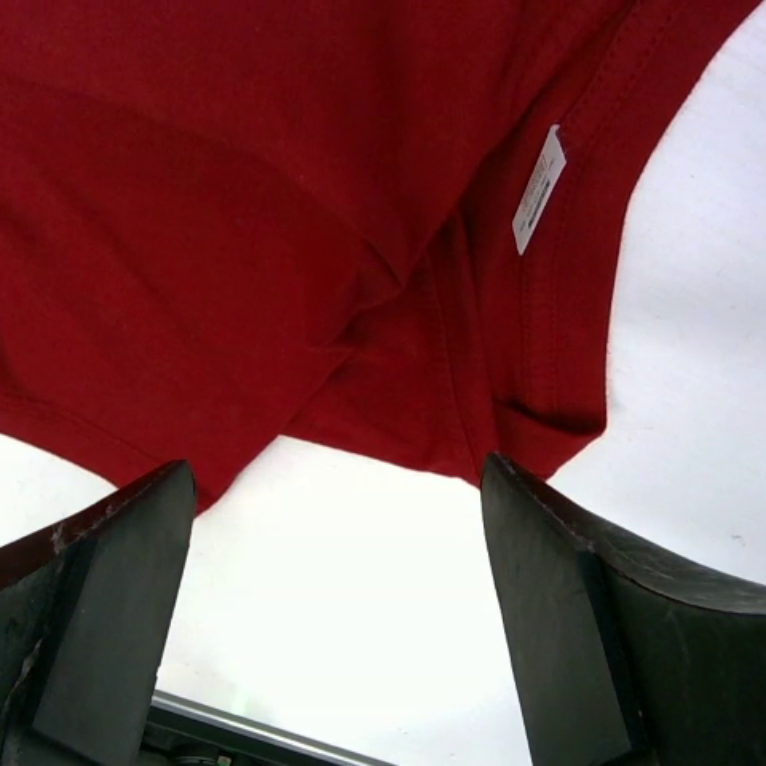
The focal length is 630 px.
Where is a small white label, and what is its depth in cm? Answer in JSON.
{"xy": [549, 168], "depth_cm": 16.2}
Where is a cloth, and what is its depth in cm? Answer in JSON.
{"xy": [158, 232], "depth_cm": 18.6}
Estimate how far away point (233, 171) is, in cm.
17.1
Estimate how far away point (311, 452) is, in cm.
24.0
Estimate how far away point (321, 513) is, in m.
0.260
